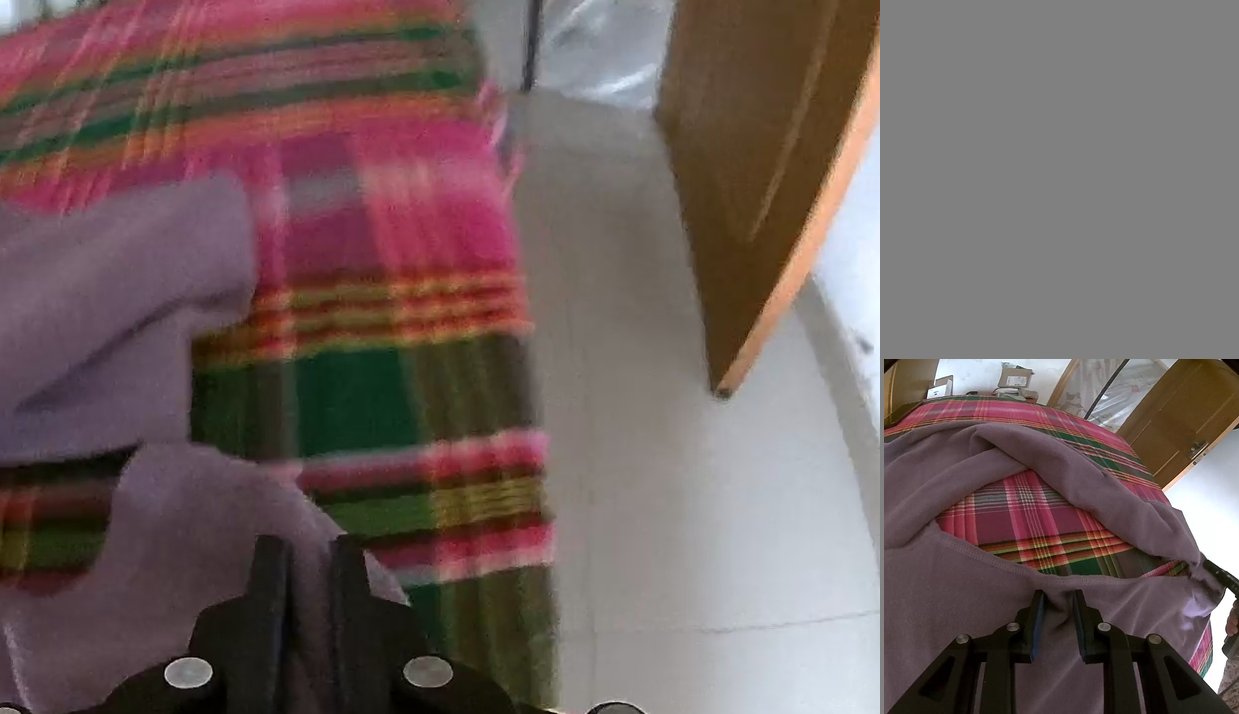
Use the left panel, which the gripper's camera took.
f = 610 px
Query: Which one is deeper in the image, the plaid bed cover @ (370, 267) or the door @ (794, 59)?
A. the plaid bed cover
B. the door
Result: B
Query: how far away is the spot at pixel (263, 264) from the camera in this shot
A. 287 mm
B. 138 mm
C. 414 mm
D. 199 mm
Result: D
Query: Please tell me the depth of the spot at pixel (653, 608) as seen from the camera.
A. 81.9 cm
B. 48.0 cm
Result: A
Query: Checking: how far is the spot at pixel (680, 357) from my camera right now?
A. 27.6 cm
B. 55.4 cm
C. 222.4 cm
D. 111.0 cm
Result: D
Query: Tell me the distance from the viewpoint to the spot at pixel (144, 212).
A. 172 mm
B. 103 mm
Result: A
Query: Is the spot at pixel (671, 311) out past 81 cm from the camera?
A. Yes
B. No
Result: A
